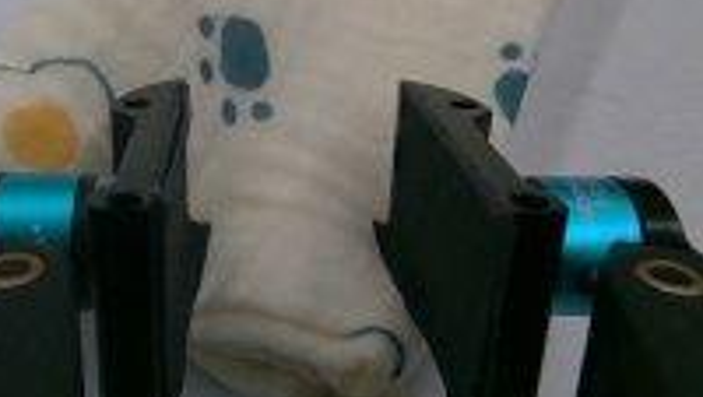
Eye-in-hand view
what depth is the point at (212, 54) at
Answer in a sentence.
It's about 11.9 cm away.
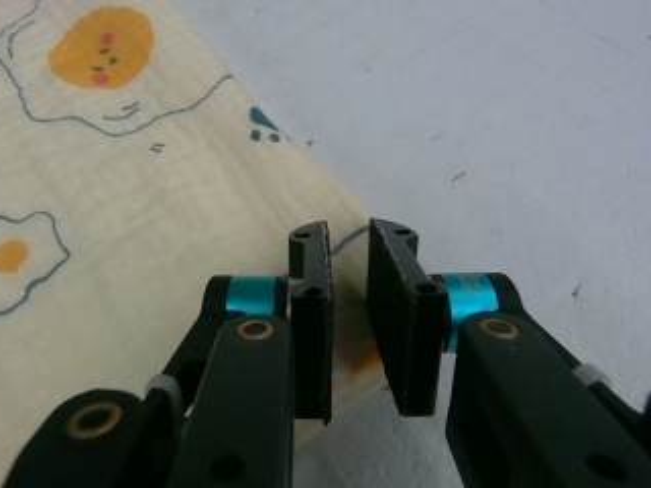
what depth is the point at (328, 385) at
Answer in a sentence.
It's about 7.5 cm away.
